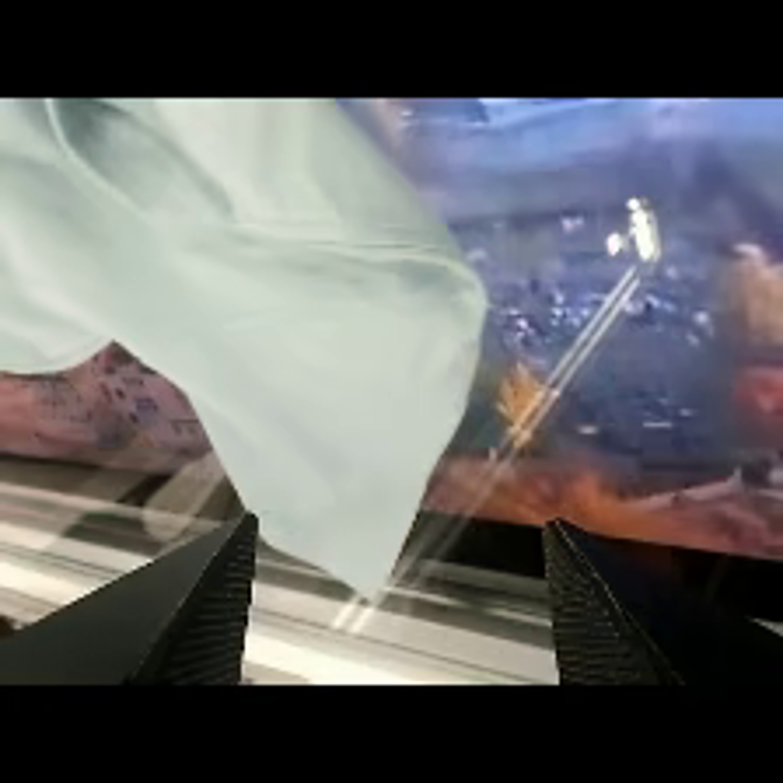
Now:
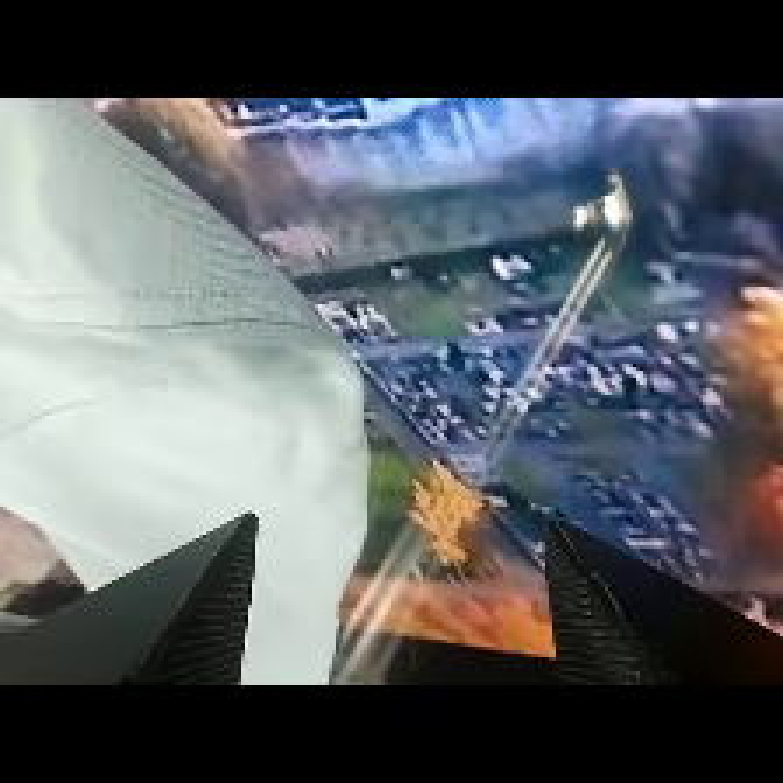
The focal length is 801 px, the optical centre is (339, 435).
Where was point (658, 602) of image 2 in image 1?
on the gripper
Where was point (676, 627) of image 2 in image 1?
on the gripper
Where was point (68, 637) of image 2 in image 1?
on the gripper
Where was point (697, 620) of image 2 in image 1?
on the gripper
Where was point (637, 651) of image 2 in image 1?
on the gripper
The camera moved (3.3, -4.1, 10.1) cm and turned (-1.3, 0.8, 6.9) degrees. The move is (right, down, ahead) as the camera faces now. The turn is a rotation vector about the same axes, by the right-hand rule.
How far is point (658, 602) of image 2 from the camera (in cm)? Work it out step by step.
Same point in image 1: it moves with the camera, so can't triangulate
Estimated depth ≈ 13.4 cm
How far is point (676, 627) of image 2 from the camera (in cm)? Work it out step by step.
Same point in image 1: it moves with the camera, so can't triangulate
Estimated depth ≈ 12.7 cm
